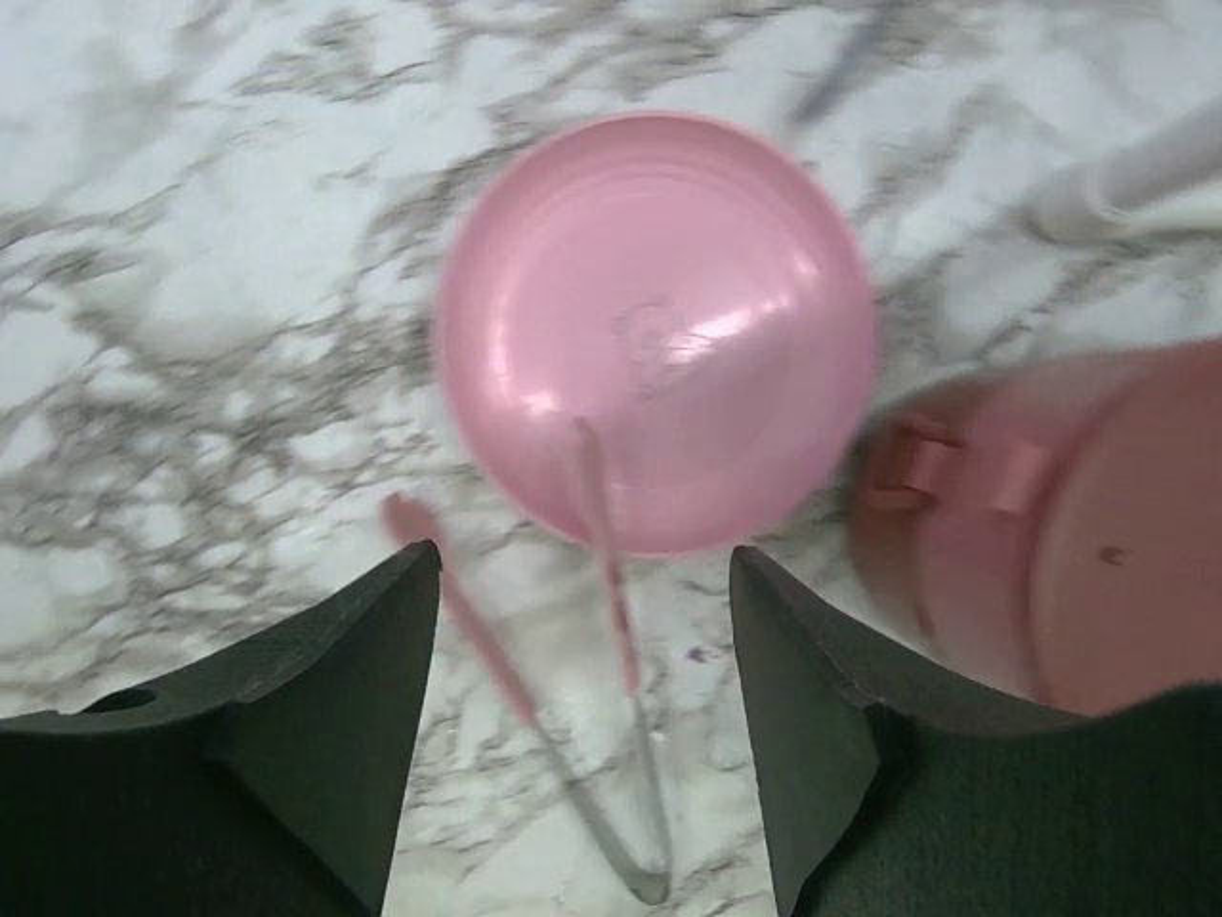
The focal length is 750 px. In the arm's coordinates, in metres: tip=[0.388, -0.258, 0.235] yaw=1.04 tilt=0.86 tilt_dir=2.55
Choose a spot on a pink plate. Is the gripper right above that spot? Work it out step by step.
Pink plate: pixel (655, 281)
Spot straight below the gripper: (575, 502)
Offset right in the image ≈ 0.039 m
Offset up in the image ≈ 0.104 m
Image right, in the arm's axes = (cos(yaw), sin(yaw)) = (cos(1.04), sin(1.04)) = (0.506, 0.862)
Image up, in the arm's axes = (-sin(yaw), cos(yaw)) = (-0.862, 0.506)
Move = offset right · image right + offset up · image up = 0.039 · (0.506, 0.862) + 0.104 · (-0.862, 0.506) = (-0.070, 0.086) m
Goal = tip + move = (0.388, -0.258) + (-0.070, 0.086) = (0.318, -0.172) m
Length of the move = √((-0.070)² + 0.086²) = 0.111 m
Lined up (within 0.02 m)? 0.111 ≥ 0.02, so no
